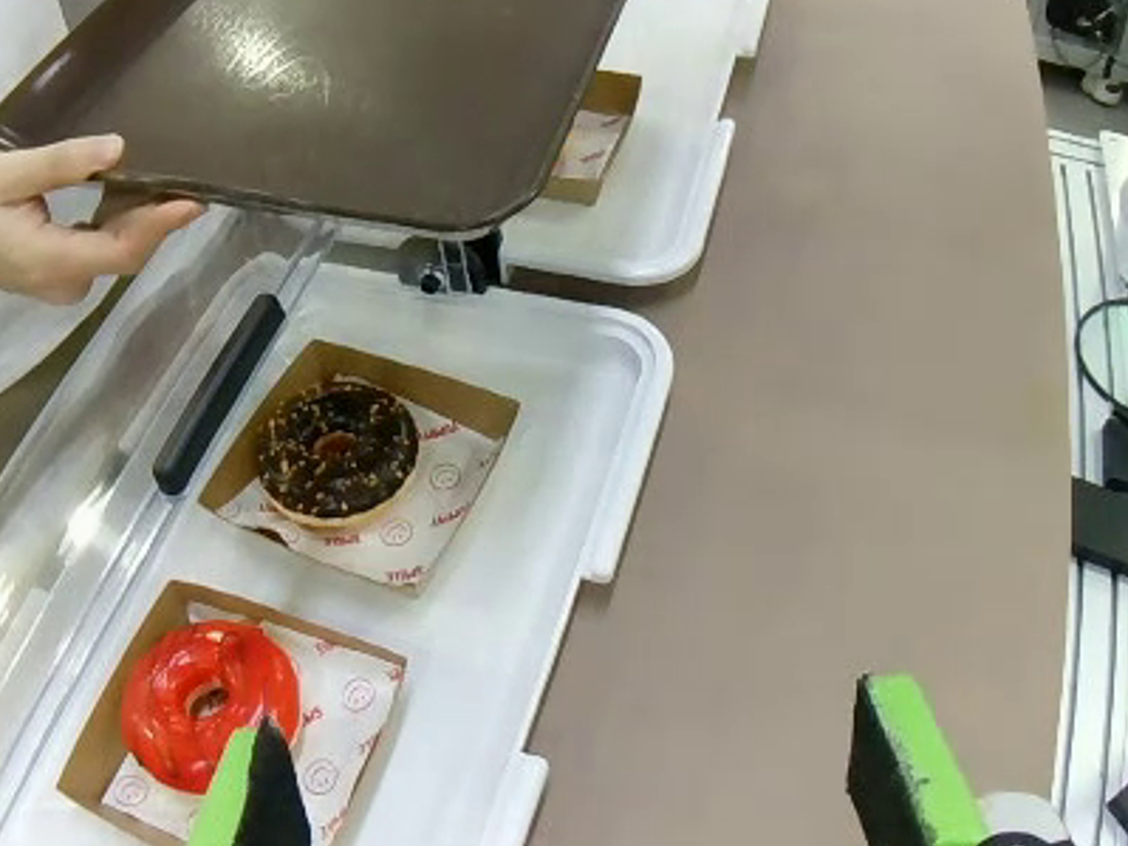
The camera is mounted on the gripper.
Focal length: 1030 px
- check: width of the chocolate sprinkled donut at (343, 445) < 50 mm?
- no
